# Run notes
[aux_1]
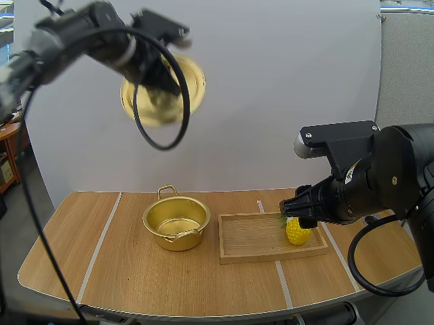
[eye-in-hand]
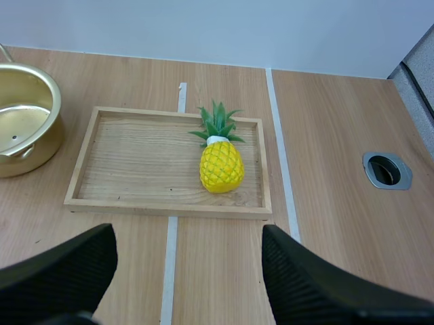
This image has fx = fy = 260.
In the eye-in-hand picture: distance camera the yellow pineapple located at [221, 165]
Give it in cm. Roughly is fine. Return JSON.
{"value_cm": 32}
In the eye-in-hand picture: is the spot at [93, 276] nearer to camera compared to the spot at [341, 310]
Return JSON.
{"value": false}
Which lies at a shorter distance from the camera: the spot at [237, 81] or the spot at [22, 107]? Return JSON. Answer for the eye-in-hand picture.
{"value": "spot at [22, 107]"}
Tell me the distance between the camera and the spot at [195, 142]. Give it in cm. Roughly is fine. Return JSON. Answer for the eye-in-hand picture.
{"value_cm": 40}
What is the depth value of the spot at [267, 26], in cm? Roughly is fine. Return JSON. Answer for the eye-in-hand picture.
{"value_cm": 45}
